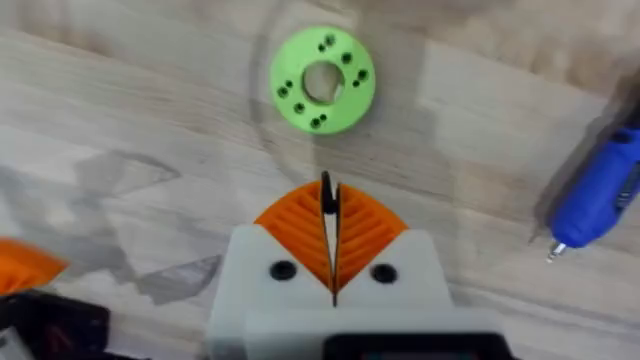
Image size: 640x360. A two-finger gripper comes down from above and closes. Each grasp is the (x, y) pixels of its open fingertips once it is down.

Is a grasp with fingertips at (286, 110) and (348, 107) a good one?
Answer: No

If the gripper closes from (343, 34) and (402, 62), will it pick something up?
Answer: No

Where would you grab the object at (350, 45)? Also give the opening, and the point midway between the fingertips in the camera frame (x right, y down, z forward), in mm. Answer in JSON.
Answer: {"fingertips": [[326, 80], [384, 91]], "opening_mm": 52, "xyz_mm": [27, -79, 325]}

